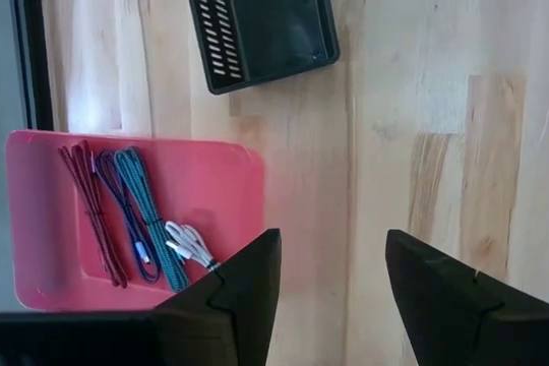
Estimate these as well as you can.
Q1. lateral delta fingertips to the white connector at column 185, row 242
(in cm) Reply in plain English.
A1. For the white connector at column 185, row 242: 13.5 cm left.

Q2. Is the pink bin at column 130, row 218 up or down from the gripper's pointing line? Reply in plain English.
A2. You'd move down.

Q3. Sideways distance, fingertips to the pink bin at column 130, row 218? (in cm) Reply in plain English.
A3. For the pink bin at column 130, row 218: 20.3 cm left.

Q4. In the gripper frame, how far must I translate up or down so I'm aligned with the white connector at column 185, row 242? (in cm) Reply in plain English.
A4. It's 11.6 cm down in the gripper's frame.

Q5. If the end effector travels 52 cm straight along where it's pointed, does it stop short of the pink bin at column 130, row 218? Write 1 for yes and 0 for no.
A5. 0

